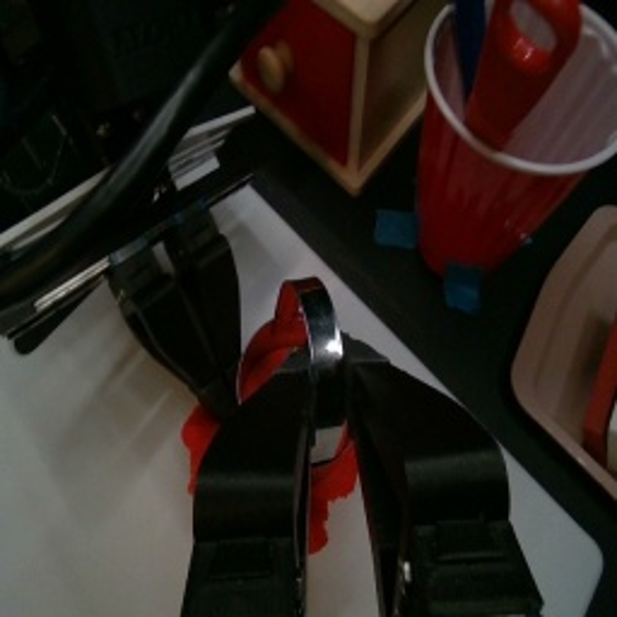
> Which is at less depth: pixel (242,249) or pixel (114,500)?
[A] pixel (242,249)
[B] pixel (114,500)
B
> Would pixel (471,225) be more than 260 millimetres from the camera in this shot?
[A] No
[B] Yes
A
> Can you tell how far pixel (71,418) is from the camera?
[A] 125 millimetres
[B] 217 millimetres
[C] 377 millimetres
B
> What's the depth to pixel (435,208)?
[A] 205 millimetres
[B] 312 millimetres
A
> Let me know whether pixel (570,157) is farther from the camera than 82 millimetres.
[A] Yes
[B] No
A
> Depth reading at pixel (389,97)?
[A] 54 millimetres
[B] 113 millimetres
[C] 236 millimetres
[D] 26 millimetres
C
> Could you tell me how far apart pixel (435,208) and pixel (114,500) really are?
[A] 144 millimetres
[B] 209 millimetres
B
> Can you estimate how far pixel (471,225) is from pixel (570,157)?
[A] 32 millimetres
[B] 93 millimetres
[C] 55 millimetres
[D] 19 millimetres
C
